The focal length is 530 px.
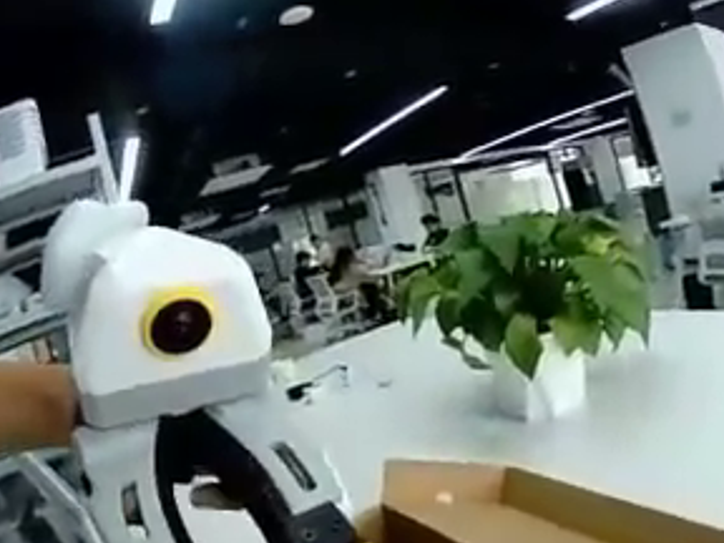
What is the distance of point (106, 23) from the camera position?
2535 millimetres

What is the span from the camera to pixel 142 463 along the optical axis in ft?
0.548

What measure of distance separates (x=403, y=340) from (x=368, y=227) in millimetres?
4674

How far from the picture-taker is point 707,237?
2767 millimetres

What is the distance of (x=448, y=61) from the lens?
4707mm

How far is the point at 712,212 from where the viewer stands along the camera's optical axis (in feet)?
8.899

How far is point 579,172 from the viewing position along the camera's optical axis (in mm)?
5988

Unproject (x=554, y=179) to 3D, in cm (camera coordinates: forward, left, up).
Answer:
(613.0, -232.8, 118.7)

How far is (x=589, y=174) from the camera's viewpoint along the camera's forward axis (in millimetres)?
5956

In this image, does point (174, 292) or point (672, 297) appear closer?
point (174, 292)

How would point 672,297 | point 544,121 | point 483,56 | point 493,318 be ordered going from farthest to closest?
1. point 544,121
2. point 483,56
3. point 672,297
4. point 493,318

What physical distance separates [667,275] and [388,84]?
3112 mm

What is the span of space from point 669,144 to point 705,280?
2689mm

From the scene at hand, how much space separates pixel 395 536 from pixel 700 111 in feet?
18.398

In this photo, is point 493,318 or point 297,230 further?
point 297,230

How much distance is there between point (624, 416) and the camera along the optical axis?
63.7 centimetres

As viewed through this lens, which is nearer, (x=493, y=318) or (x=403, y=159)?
(x=493, y=318)

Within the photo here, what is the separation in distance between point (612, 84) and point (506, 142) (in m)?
1.532

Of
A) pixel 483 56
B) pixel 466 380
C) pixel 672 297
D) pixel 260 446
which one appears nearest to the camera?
pixel 260 446

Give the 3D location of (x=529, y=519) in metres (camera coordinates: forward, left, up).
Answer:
(0.435, -0.160, -0.222)

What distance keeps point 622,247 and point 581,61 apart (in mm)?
5520

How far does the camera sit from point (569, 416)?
0.697m

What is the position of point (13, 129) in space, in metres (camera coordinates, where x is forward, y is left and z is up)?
(1.997, 1.549, 0.736)
